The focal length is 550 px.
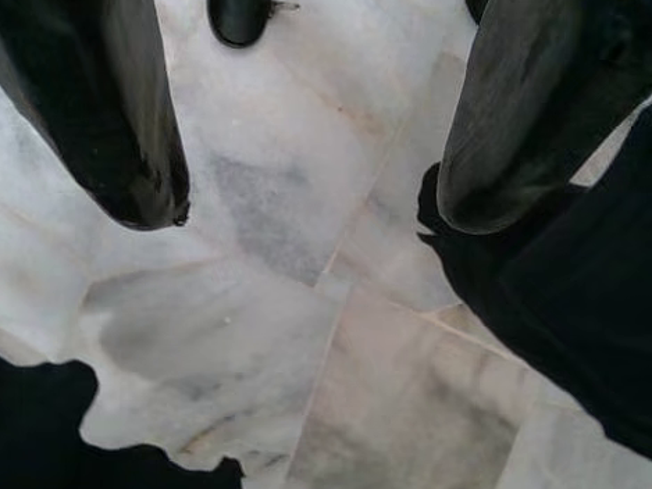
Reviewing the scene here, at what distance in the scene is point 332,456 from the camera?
738mm

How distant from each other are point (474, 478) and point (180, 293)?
1.635 feet

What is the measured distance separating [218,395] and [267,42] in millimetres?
429

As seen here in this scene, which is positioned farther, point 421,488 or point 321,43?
point 421,488

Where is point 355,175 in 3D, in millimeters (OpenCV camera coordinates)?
(35, -84, 686)

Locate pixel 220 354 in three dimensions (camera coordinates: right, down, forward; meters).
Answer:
(-0.131, 0.138, 0.683)

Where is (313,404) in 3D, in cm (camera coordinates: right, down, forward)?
(-1.6, 21.0, 72.1)

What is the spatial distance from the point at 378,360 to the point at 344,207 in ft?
0.684

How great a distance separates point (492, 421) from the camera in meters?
0.789

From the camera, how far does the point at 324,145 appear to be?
672mm

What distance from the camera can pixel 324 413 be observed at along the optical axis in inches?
28.60

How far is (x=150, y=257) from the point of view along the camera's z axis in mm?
650

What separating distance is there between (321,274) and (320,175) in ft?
0.400

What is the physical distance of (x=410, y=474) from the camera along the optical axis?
770 mm

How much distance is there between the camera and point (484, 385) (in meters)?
0.777

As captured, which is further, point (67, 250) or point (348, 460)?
point (348, 460)

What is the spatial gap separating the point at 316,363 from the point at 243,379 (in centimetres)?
9.5

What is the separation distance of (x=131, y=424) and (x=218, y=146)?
14.08 inches

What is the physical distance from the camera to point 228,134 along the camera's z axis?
64.7 centimetres

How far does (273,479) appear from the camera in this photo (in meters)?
0.723
